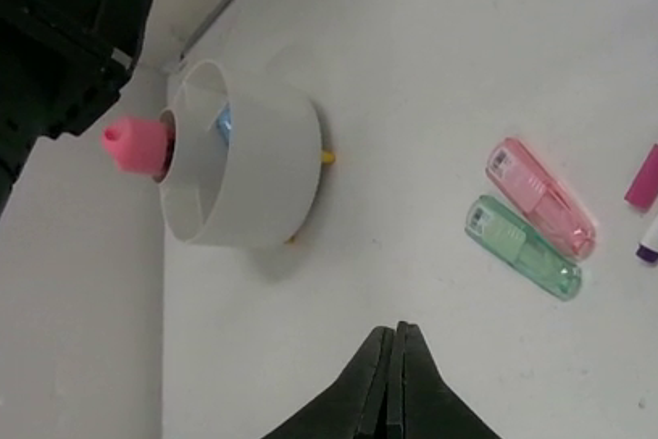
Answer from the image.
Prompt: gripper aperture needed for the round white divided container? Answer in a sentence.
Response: The width across the round white divided container works out to 10.8 centimetres.

